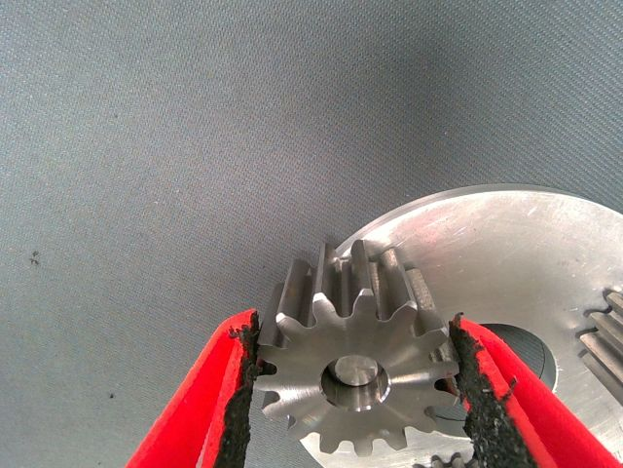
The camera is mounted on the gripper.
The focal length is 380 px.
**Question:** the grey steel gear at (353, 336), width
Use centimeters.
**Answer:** 4.2 cm

